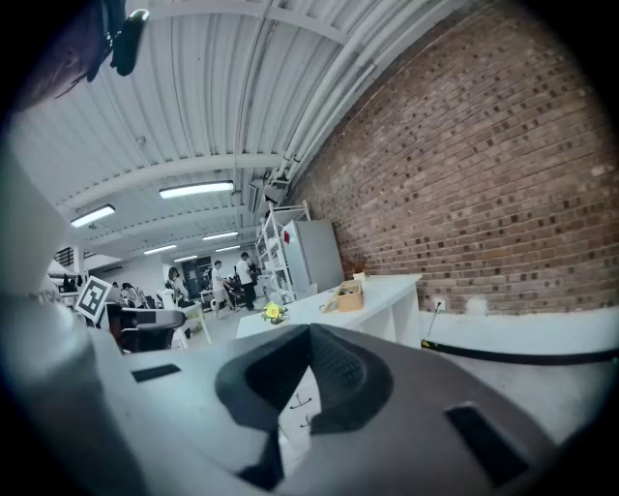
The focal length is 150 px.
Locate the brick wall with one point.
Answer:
[485, 175]

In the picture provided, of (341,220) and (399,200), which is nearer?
(399,200)

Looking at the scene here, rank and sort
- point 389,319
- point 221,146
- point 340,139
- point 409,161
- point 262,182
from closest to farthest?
point 389,319
point 409,161
point 340,139
point 221,146
point 262,182

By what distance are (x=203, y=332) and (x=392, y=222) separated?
3.874 meters

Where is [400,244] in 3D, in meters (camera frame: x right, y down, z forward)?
(0.802, -0.044, 1.173)

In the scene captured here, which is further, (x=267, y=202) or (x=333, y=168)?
(x=267, y=202)

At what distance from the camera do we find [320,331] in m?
0.099

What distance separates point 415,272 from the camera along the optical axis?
1.086 metres

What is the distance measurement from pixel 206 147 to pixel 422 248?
9.184 ft

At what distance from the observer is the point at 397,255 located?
1.224 metres

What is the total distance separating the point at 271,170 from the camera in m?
2.577

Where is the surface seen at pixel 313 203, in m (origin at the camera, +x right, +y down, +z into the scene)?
(0.058, -0.727, 2.268)

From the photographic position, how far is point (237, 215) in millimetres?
3764

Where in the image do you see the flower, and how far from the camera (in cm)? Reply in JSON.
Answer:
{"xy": [273, 311], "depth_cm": 58.3}

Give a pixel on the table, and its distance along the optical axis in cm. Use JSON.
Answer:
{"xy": [393, 289], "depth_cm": 82.7}

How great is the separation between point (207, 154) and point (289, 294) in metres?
2.470

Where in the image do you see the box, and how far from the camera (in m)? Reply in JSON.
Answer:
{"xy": [349, 294], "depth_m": 0.701}

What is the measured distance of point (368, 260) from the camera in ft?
5.082

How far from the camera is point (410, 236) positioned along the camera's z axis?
1.078m

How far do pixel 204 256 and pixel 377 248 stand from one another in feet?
16.109

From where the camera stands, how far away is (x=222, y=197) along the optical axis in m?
2.961
